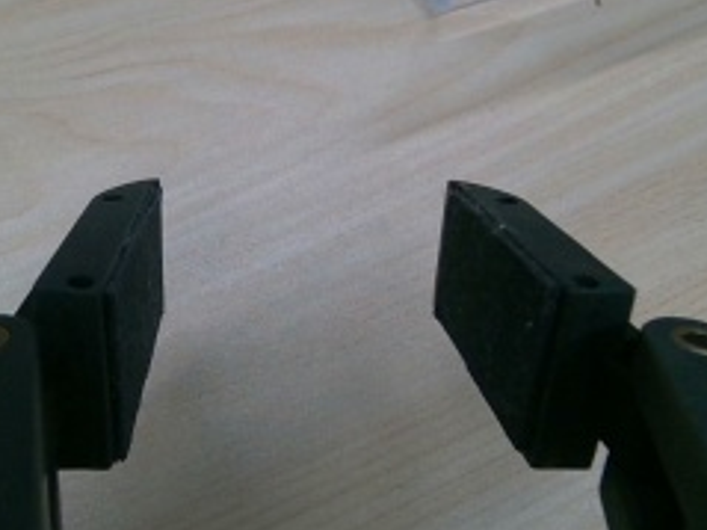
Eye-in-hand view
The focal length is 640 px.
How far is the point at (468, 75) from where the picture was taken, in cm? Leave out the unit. 17.5
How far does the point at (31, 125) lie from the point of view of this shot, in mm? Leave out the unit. 144
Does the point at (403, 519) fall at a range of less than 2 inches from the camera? No.
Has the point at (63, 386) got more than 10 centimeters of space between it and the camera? No.
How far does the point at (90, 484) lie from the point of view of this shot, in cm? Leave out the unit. 11.5
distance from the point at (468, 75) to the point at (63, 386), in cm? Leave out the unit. 13.6
